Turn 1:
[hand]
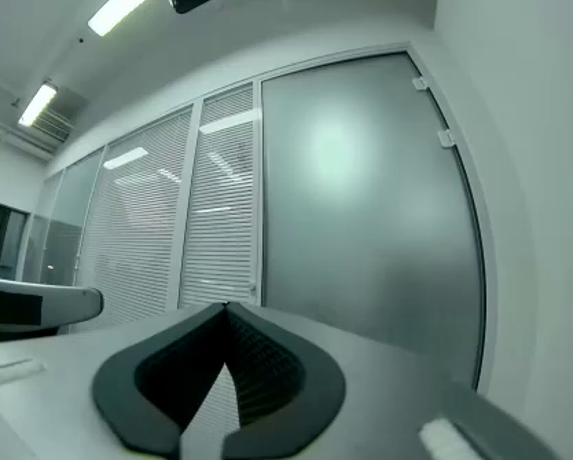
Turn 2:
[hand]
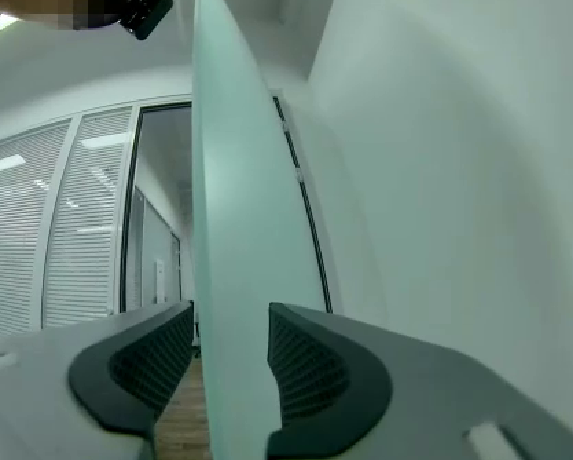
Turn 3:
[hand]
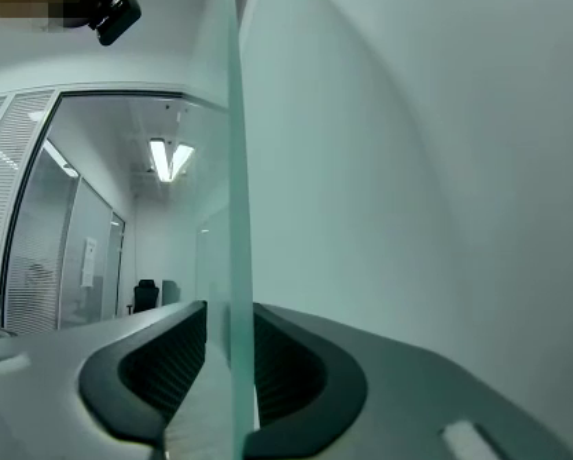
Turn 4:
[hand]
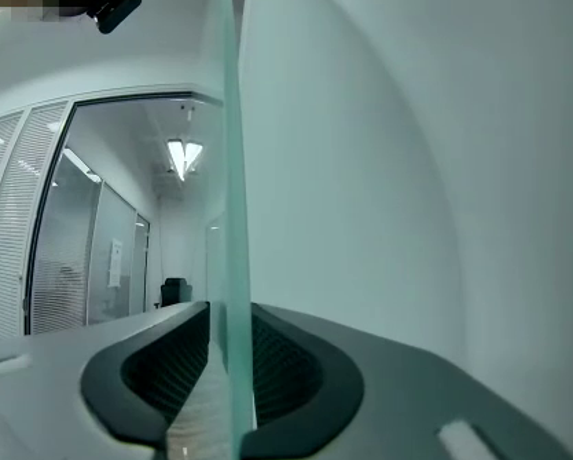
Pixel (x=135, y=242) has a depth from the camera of two hundred sixty-three centimetres.
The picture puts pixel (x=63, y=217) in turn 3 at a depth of one hundred sixteen centimetres.
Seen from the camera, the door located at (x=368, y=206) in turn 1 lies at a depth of eighty-one centimetres.
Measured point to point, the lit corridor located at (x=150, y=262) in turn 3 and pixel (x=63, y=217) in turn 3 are two hundred seventeen centimetres apart.
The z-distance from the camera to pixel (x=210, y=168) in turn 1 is one hundred centimetres.
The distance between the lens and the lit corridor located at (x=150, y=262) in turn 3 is three hundred sixteen centimetres.
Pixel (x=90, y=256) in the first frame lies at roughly one hundred eight centimetres from the camera.
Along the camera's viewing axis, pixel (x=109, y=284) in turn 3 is two hundred thirty centimetres out.
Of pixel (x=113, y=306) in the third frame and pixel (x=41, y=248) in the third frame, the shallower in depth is pixel (x=41, y=248) in the third frame.
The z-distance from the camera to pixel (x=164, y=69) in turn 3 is eighty-four centimetres.
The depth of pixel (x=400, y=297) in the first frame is seventy-two centimetres.
